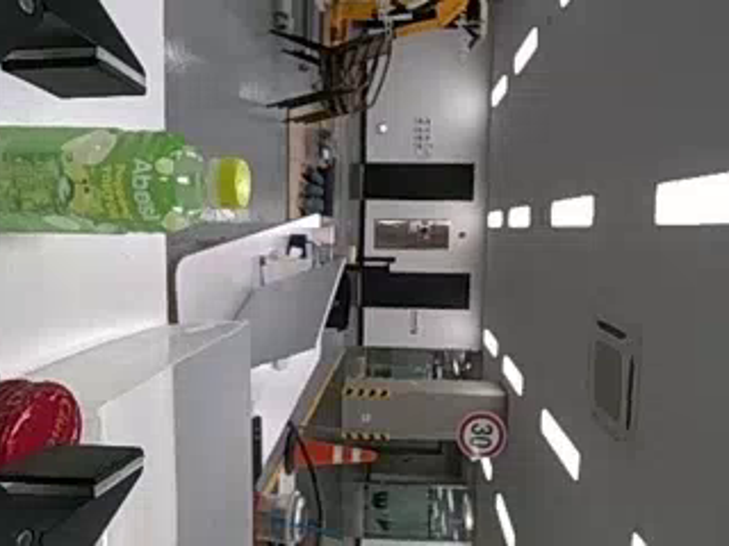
> How far back from the lens is the point at (78,153)?
A: 0.029 m B: 0.128 m C: 0.271 m D: 0.061 m
C
> In this picture, how far from the camera is the green bottle seen at (85,180)?
A: 0.131 m B: 0.031 m C: 0.063 m D: 0.269 m
D
> Is the point at (472,267) in front of the point at (228,517), as seen from the camera?
A: No B: Yes
A
